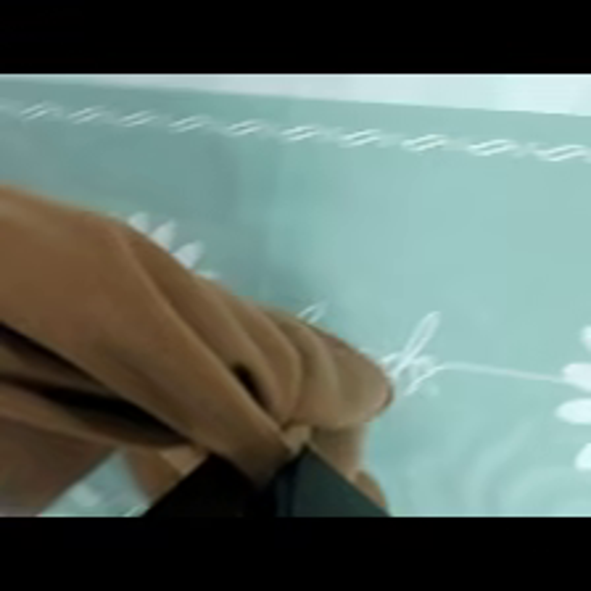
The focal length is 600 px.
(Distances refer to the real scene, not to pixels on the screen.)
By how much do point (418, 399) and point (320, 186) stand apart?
139 mm

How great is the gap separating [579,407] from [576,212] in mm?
106

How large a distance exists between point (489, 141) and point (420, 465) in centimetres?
18.8

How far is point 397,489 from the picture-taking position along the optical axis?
36.1cm

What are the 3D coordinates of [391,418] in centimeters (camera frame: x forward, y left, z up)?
(35.8, -8.0, -5.3)

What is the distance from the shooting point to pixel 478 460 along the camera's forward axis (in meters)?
0.347

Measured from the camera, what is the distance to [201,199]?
1.235ft

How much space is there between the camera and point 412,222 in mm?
347

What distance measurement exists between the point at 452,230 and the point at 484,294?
0.040m

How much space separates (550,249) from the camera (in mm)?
330

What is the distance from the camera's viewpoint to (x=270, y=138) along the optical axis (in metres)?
0.365

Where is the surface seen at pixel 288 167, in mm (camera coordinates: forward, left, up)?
(363, -19, 97)

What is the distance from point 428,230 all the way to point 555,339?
9.1cm

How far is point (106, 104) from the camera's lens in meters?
0.389

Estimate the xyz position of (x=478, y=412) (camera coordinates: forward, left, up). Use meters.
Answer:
(0.345, -0.127, -0.048)

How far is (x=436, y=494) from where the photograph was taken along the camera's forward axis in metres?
0.355

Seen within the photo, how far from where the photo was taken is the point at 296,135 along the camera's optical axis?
361mm
